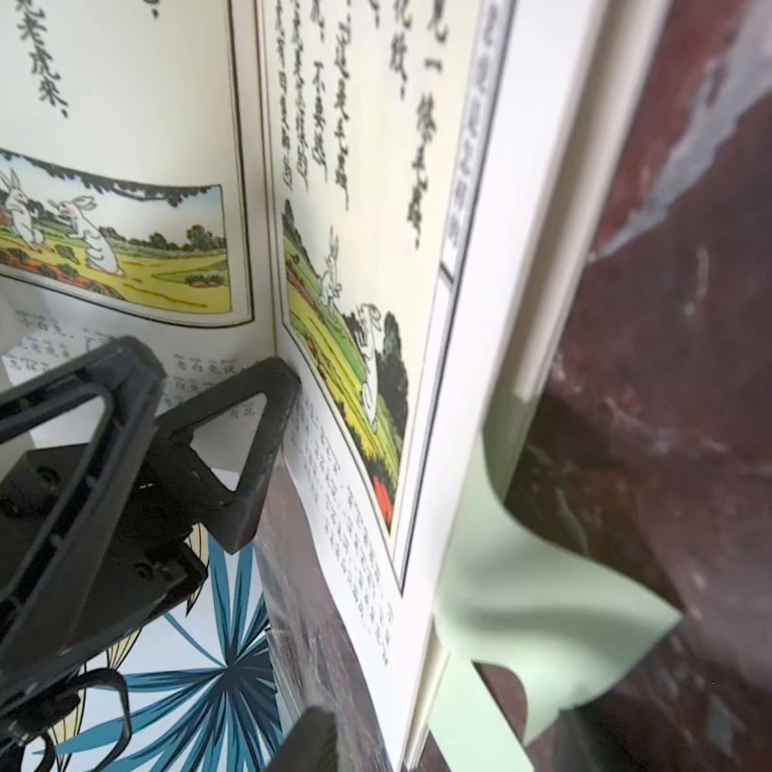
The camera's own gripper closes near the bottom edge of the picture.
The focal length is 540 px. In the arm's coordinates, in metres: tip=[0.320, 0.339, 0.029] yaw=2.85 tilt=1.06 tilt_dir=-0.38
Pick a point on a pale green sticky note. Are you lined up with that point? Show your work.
Pale green sticky note: at (485, 759)
Going straight down, the gripper lands at: (533, 689)
Error right in the picture ≈ -0.018 m
Error up in the picture ≈ -0.041 m
Picture right, in the arm's axes = (cos(yaw), sin(yaw)) = (cos(2.85), sin(2.85)) = (-0.958, 0.287)
Picture up, in the arm's axes = (-sin(yaw), cos(yaw)) = (-0.287, -0.958)
Move = error right × picture right + error up × picture up = -0.018 × (-0.958, 0.287) + (-0.041) × (-0.287, -0.958) = (0.029, 0.034) m
Goal = tip + move = (0.320, 0.339) + (0.029, 0.034) = (0.349, 0.373) m
Length of the move = √(0.029² + 0.034²) = 0.045 m
Lined up (within 0.02 m)? 0.045 ≥ 0.02, so no
